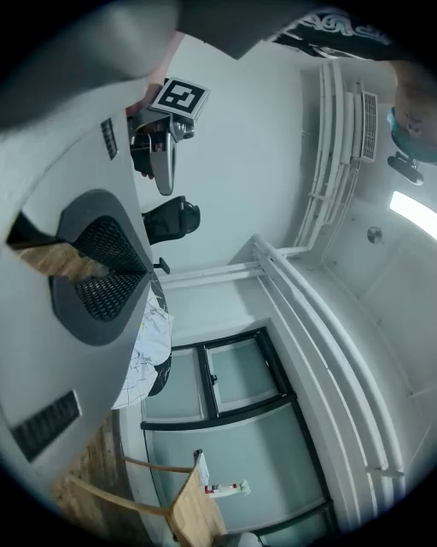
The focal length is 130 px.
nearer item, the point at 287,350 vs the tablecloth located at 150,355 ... The tablecloth located at 150,355
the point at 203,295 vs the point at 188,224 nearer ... The point at 188,224
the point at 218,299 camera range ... 5.5 feet
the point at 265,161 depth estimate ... 4.1 feet
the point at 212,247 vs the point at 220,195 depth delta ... 1.4 feet
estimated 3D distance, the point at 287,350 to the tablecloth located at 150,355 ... 4.2 feet
